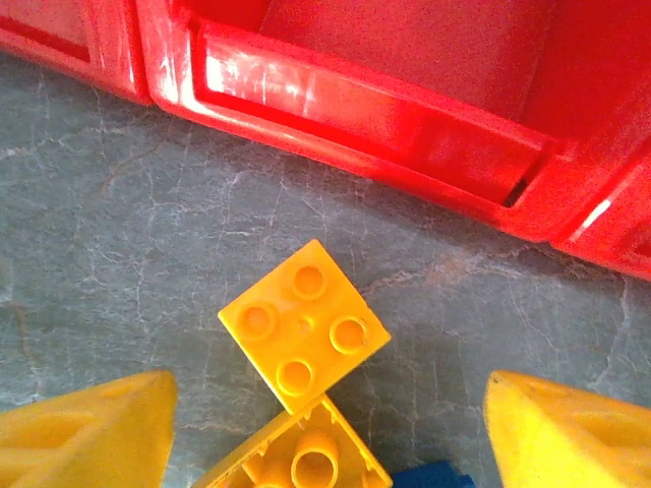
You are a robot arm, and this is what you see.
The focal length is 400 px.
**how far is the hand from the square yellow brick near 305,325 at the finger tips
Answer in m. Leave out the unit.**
0.016

